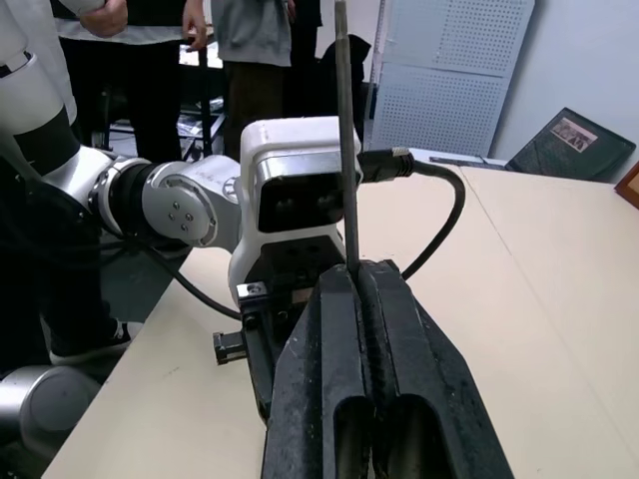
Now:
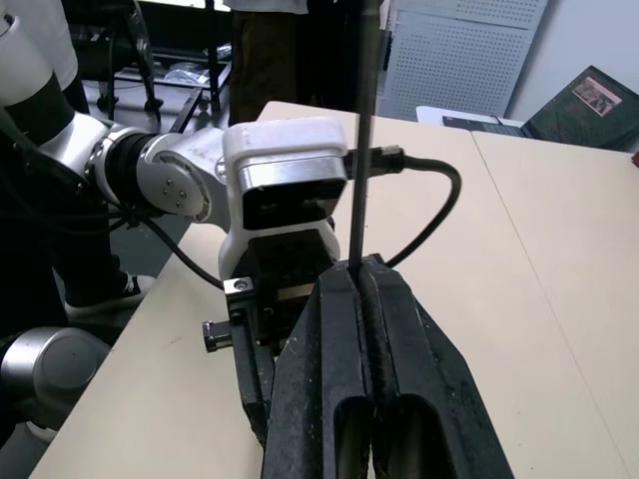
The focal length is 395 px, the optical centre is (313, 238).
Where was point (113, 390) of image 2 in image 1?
[108, 423]
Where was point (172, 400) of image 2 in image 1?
[171, 432]
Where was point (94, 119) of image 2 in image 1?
[99, 152]
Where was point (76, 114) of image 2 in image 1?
[81, 147]
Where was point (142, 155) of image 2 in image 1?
[148, 181]
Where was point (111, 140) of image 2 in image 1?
[116, 169]
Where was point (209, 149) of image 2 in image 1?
[215, 173]
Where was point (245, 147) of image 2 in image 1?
[263, 141]
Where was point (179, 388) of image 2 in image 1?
[178, 419]
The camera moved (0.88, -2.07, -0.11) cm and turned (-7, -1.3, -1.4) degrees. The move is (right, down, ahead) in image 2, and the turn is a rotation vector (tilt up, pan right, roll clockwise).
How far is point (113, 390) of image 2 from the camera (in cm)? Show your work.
Match in image 1: (108, 423)
Lens distortion: small
Without the rotation = (108, 423) rotated by (7, 1.3, 1.4) degrees = (125, 361)
Shift in y = 361 − 390 = -29 px
Pixels from centre = 361 − 238 = 123 px
Depth = (focal length × move down − pixels from centre × move ahead) / shift = (395 × (-2.07) − 123 × (-0.11)) / (-29) = (-817.65 − (-13.53)) / (-29) = -804.12 / (-29) = 27.7 cm
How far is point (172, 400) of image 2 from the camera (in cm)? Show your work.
Match in image 1: (171, 432)
Lens distortion: small
Without the rotation = (171, 432) rotated by (7, 1.3, 1.4) degrees = (184, 371)
Shift in y = 371 − 400 = -29 px
Pixels from centre = 371 − 238 = 133 px
Depth = (focal length × move down − pixels from centre × move ahead) / shift = (395 × (-2.07) − 133 × (-0.11)) / (-29) = (-817.65 − (-14.63)) / (-29) = -803.02 / (-29) = 27.7 cm
